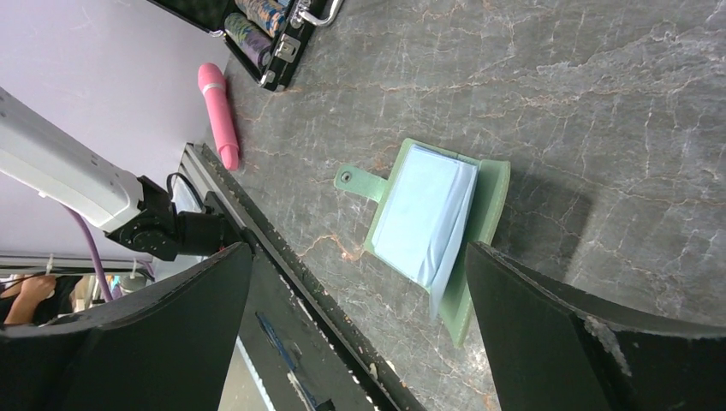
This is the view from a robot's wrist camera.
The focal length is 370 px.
Compare the depth of the point at (604, 118) and the point at (110, 340). Which is farther?
the point at (604, 118)

Depth reading at the point at (593, 265)?
about 0.204 metres

what is distance of the point at (147, 267) to the camera
about 0.816 metres

Tell me which of the point at (576, 32) and the point at (258, 250) sits nearer to the lens.
the point at (576, 32)

What depth would a depth sensor at the camera report for the point at (289, 16)?
about 0.430 metres

Next, the distance between the point at (576, 32) and the point at (110, 340).
about 0.276 metres

